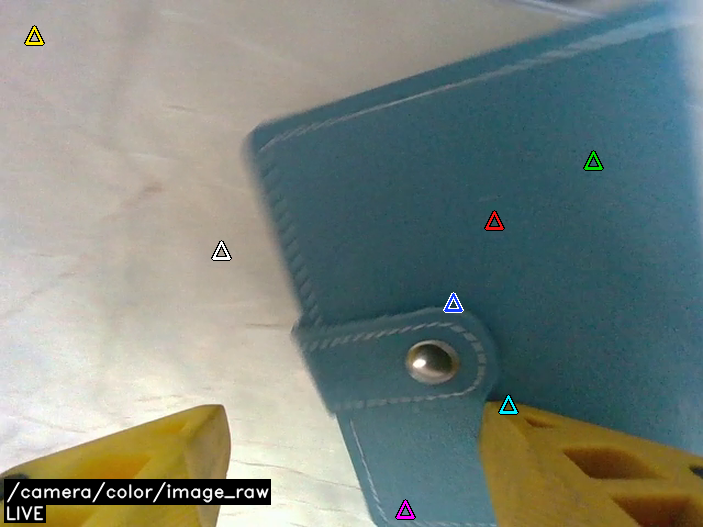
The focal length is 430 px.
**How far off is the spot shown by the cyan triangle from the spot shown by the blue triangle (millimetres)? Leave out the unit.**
24

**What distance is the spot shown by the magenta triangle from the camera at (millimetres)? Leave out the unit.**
100

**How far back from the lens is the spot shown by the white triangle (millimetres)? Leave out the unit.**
115

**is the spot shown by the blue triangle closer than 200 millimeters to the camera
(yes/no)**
Yes

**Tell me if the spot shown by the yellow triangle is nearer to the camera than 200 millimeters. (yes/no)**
Yes

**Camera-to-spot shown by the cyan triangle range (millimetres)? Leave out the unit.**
87

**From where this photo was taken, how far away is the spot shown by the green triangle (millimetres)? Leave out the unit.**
75

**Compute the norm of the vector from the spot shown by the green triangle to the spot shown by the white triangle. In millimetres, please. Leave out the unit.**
88

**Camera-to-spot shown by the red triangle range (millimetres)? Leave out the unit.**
78

